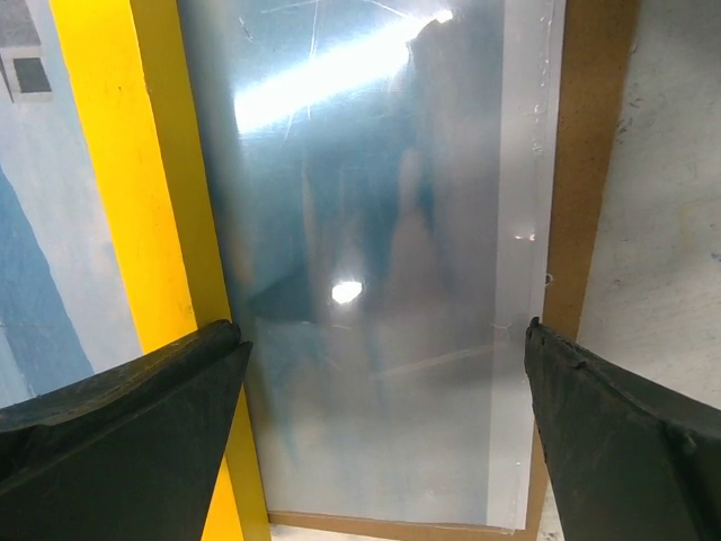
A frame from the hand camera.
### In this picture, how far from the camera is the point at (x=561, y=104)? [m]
Somewhere near 0.123 metres.

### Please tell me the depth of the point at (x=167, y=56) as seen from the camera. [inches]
I'd say 5.0 inches.

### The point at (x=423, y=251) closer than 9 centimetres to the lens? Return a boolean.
False

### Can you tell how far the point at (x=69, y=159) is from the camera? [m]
Maybe 0.154 metres.

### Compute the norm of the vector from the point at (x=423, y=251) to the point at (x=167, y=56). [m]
Around 0.085 metres, point to point.

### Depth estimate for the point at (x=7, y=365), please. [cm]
Roughly 19.3 centimetres.

